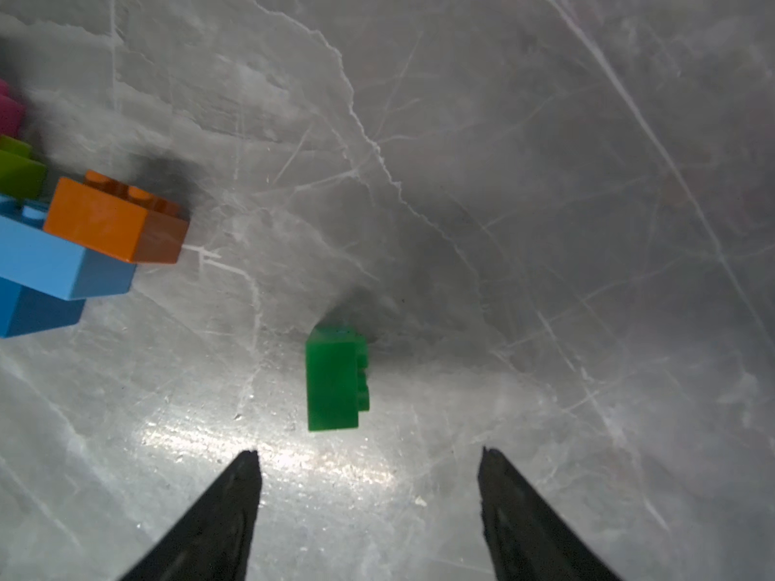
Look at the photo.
**Question:** The orange brick at 109,216 is not as close as the green lego brick at 334,347 to which side edge of the photo, left or right? Format: JSON
**Answer:** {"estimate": "right"}

**Question:** I want a half-size crop that excludes the orange brick at 109,216. Which half do I discard, left or right? Format: JSON
**Answer:** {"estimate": "left"}

